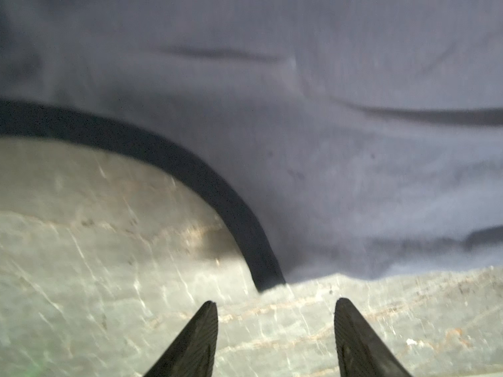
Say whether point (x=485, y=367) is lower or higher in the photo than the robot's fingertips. Lower
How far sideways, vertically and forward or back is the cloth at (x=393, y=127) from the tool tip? Right by 2.6 inches, up by 2.5 inches and forward by 2.4 inches
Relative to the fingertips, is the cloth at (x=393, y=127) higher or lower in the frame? Higher
